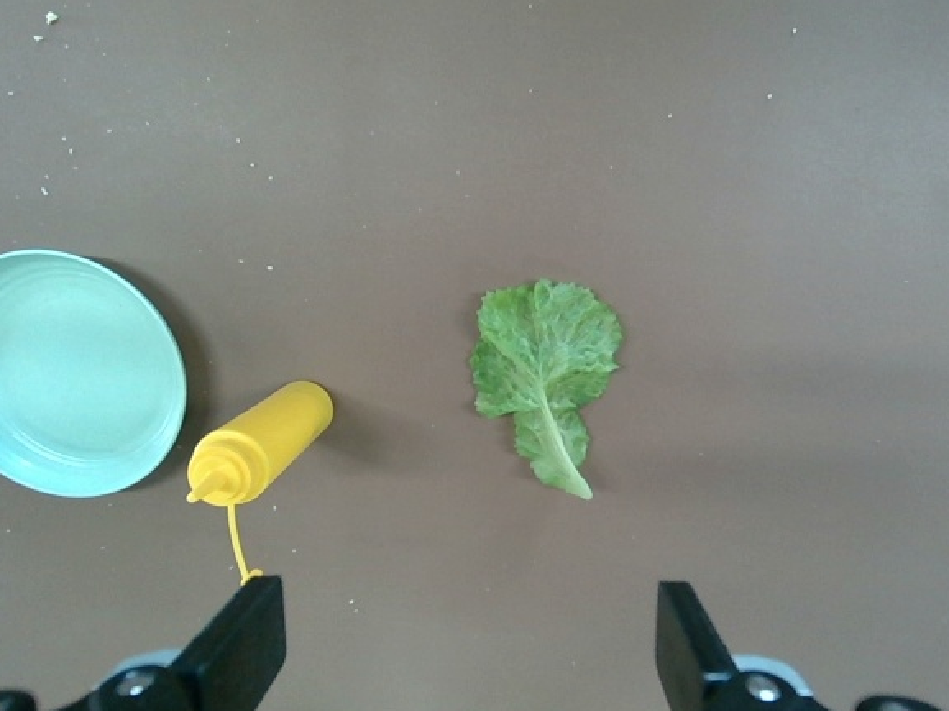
Operator: Which answer, right or left, is the mistaken side of the gripper where the bottle @ column 238, row 458 sits in the camera view?
Robot: Right
Operator: Suppose a light puff of air blows the green lettuce leaf slightly toward the camera's left. Do the green lettuce leaf and the bottle @ column 238, row 458 end up closer together or further apart?
Robot: Closer together
